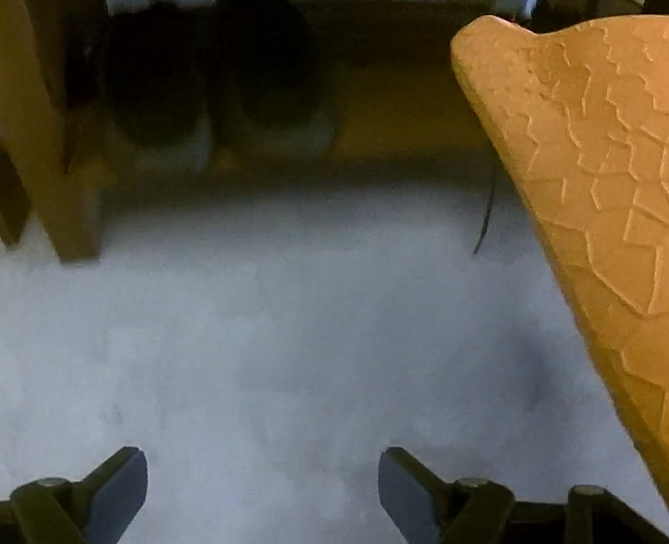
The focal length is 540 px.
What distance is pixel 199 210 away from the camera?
1.555ft

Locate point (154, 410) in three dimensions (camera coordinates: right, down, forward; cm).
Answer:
(-12.4, 9.5, 34.9)

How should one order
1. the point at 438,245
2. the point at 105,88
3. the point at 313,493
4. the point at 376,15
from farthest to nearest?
the point at 376,15 → the point at 438,245 → the point at 105,88 → the point at 313,493

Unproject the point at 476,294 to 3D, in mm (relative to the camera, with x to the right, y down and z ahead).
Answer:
(117, 17, 431)

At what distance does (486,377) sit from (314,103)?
23.4 centimetres

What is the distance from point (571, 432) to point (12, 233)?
50.1 cm

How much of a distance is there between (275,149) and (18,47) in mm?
187

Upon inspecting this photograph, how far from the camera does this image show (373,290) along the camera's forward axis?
1.399ft

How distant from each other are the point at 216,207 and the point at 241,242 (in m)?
0.051

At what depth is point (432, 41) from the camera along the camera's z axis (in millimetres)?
523

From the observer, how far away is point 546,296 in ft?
1.427

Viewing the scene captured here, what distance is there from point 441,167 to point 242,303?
25.1 cm

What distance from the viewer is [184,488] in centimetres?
31.4

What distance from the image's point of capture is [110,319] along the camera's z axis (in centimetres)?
39.5

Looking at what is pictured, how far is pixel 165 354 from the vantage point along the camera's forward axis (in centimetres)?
37.7

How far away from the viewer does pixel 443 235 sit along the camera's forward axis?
1.544 feet

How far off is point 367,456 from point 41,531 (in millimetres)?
288

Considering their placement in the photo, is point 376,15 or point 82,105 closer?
point 82,105

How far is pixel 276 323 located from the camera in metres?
0.401

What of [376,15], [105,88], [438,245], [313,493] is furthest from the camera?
[376,15]

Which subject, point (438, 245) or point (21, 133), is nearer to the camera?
point (21, 133)

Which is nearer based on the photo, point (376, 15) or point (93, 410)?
point (93, 410)

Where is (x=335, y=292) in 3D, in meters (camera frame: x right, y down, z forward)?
(0.001, 0.016, 0.423)
